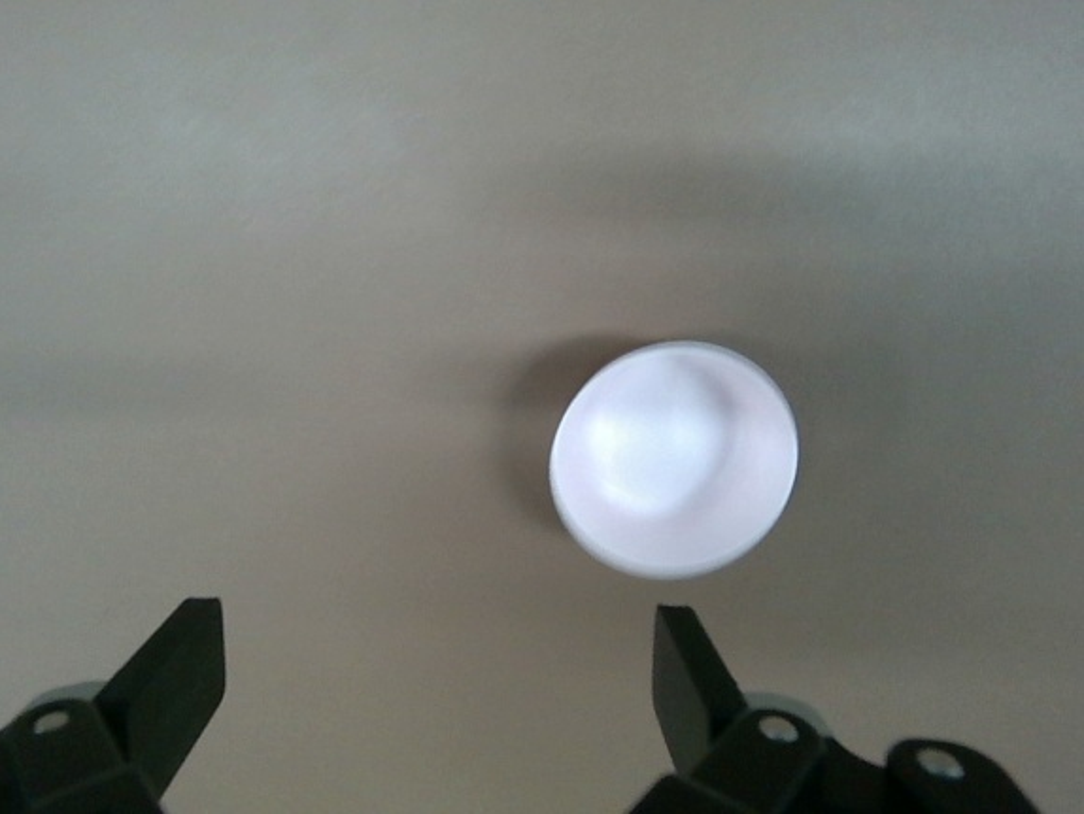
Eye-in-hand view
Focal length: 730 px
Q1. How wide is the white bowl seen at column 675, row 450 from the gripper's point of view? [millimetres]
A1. I'd say 124 mm.

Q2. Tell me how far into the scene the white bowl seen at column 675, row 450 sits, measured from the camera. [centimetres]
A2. The white bowl seen at column 675, row 450 sits about 39.6 cm away.

